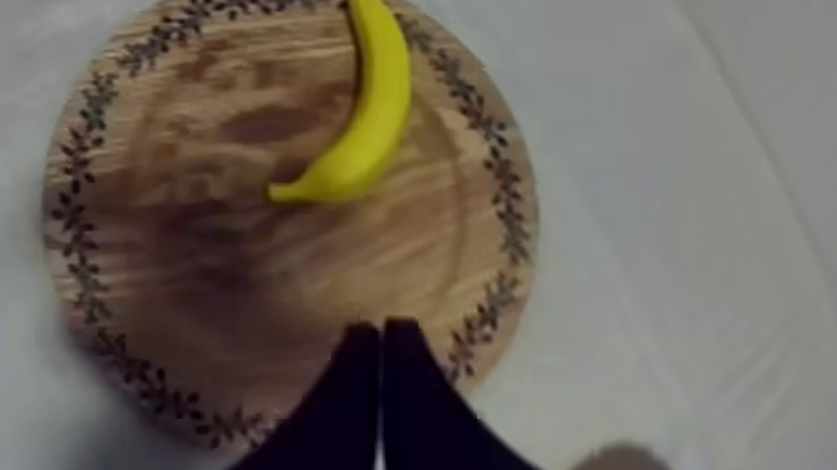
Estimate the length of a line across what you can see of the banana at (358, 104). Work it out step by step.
Real size ≈ 12.3 cm
Endpoints: (319, 200), (394, 17)
Size in the image = √((394 - 319)² + (200 - 17)²) = 198 px
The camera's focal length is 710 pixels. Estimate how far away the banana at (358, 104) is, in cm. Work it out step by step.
Distance = focal length · real size / size in the image = 710 · 12.3 / 198 = 44.1 cm
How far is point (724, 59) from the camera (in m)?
0.557
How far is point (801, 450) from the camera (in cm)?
49.9
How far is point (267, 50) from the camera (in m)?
0.441
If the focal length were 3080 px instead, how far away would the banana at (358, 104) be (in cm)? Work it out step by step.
Distance = focal length · real size / size in the image = 3080 · 12.3 / 198 = 191.3 cm
